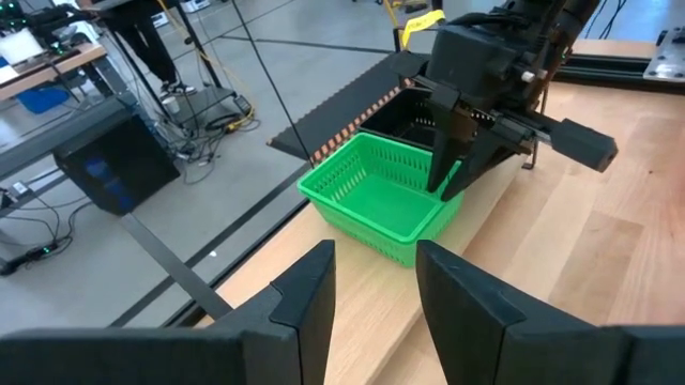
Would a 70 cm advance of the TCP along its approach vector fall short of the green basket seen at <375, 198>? no
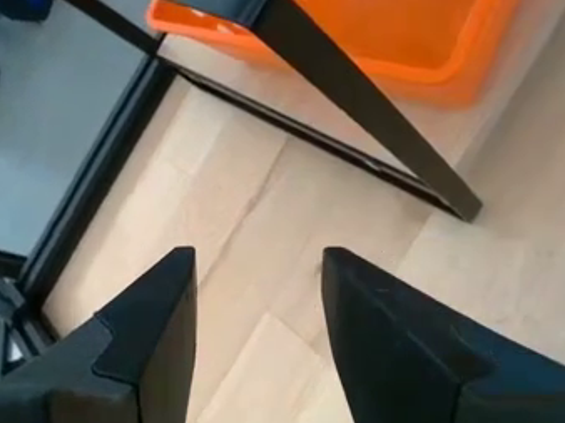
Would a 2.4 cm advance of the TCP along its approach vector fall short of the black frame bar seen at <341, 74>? yes
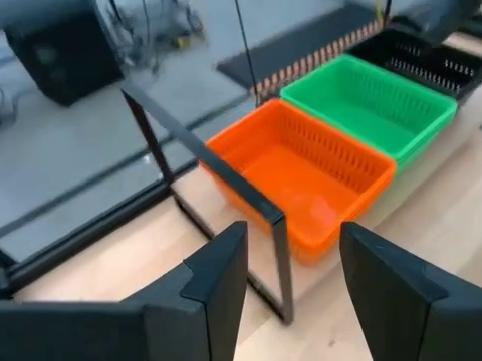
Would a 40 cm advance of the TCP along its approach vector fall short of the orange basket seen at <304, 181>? no
